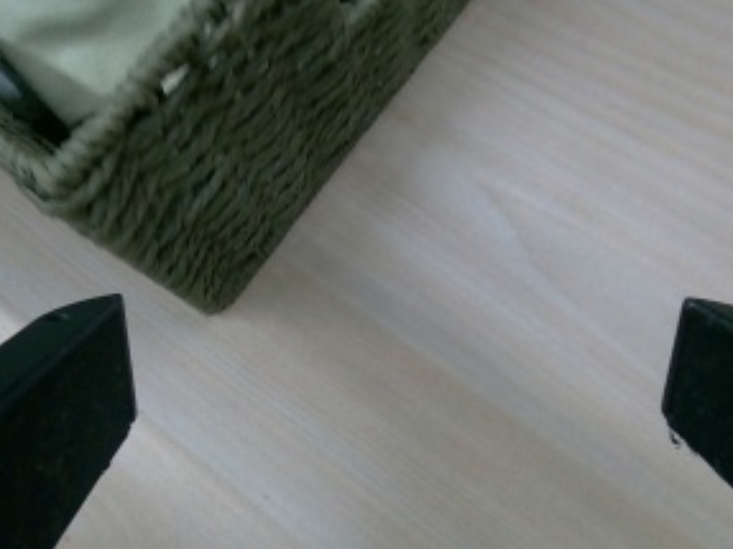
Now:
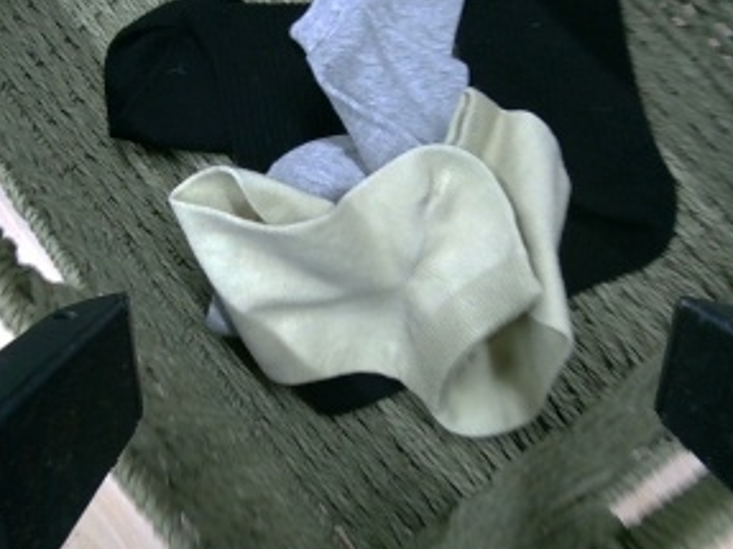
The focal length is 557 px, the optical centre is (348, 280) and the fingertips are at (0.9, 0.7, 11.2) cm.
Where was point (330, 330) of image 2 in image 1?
[112, 60]
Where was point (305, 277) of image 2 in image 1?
out of view
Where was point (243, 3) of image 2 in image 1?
out of view
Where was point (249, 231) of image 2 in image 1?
out of view
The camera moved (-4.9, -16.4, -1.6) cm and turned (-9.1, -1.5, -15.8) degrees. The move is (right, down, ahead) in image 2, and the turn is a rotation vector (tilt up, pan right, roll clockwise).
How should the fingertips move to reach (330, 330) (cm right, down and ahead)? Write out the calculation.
In image 1: (112, 60)
Lens distortion: small
Without the rotation = (112, 60) rotated by (9.1, 1.5, 15.8) degrees = (195, -107)
Shift in y = -107 - 330 = -437 px
Pixels from centre = -107 - 280 = -387 px
Depth = (focal length * move down - pixels from centre * move ahead) / shift = (557 * (-16.4) - (-387) * (-1.6)) / (-437) = (-9134.8 - 619.2) / (-437) = -9754 / (-437) = 22.3 cm
Right of the camera = (x - centre x) * depth / focal length = (330 - 348) * 22.3 / 557 = -0.7 cm
Down from the camera = (y - centre y) * depth / focal length = (330 - 280) * 22.3 / 557 = 2.0 cm
Offset = (right, down, depth) - fingertips = (-0.7, 2.0, 22.3) - (0.9, 0.7, 11.2) = (-1.6, 1.3, 11.1) cm
Between the fingers? no
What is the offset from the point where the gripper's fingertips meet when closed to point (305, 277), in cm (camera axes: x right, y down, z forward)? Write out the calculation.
In image 1: out of view, so can't triangulate
Depth by eye ~ 20.9 cm
Right of the camera = (x - centre x) * depth / focal length = (305 - 348) * 20.9 / 557 = -1.6 cm
Down from the camera = (y - centre y) * depth / focal length = (277 - 280) * 20.9 / 557 = -0.1 cm
Offset = (right, down, depth) - fingertips = (-1.6, -0.1, 20.9) - (0.9, 0.7, 11.2) = (-2.5, -0.8, 9.7) cm
Between the fingers? no
